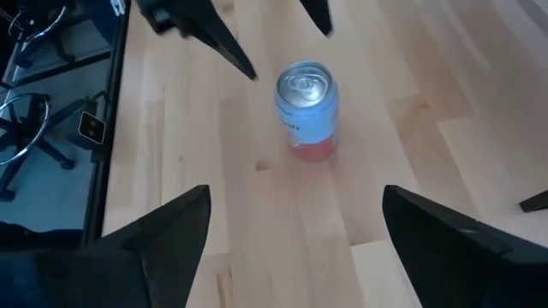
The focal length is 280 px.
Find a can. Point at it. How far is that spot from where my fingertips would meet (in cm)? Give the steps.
Where the fingertips would meet: at (301, 202), depth ≈ 10.9 cm
Can: at (306, 89), depth ≈ 26.2 cm
Ahead = object depth − fingertip depth = 26.2 − 10.9 = 15.3 cm
Right of the fingertips ≈ 2.0 cm
Down from the fingertips ≈ -8.0 cm
Total distance = √(ahead² + right² + down²) = √(15.3² + 2.0² + (-8.0)²) = 17.4 cm
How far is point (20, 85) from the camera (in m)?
1.99
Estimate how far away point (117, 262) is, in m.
0.05
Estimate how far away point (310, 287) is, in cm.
30.3
